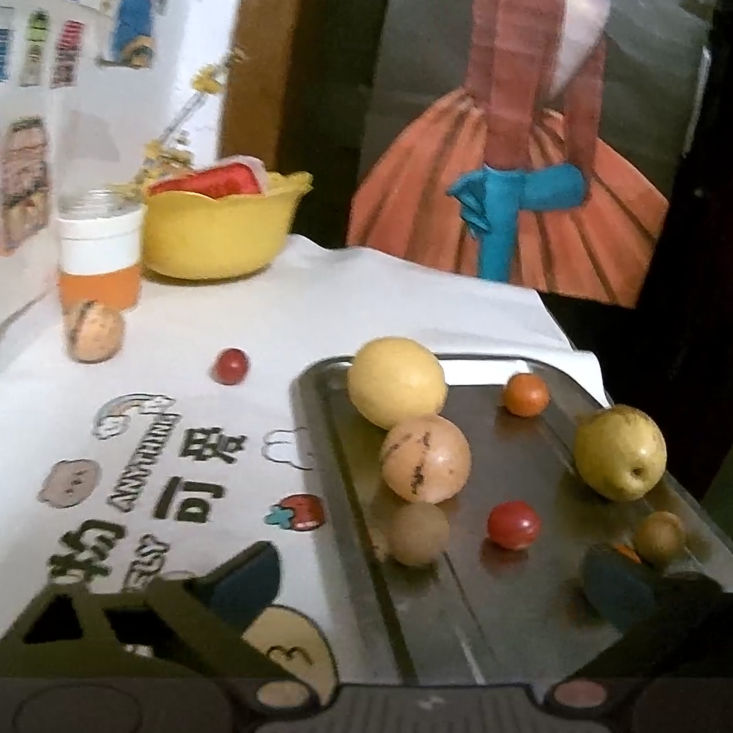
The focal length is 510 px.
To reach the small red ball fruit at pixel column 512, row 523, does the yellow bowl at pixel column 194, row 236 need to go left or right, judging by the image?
Right
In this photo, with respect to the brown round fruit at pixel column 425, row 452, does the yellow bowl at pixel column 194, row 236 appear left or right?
Left
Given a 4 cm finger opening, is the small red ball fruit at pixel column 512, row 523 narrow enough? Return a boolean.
True
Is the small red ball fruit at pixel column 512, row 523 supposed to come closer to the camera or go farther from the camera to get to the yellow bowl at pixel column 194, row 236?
Farther
